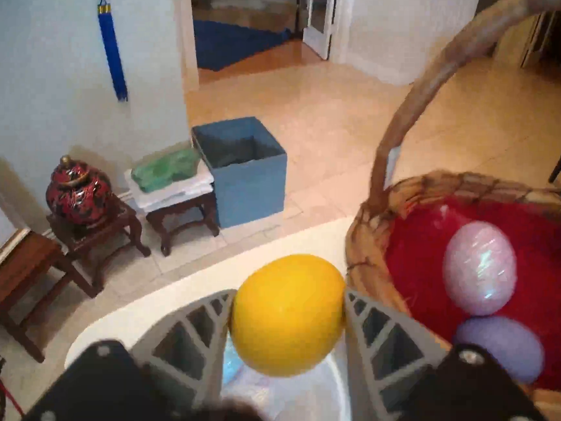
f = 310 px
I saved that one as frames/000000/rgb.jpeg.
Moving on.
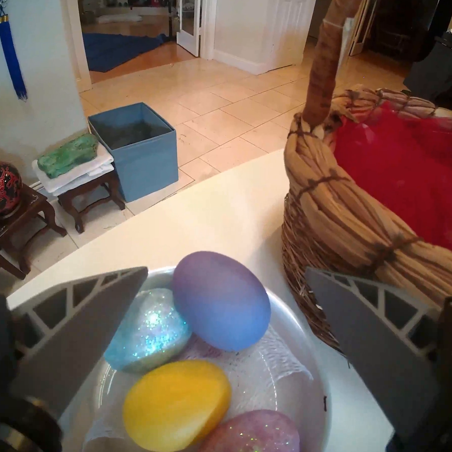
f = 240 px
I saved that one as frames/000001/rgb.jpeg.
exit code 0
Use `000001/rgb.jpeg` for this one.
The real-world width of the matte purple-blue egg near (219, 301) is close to 52 mm.
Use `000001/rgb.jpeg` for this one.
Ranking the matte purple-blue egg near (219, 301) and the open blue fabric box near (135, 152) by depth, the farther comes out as the open blue fabric box.
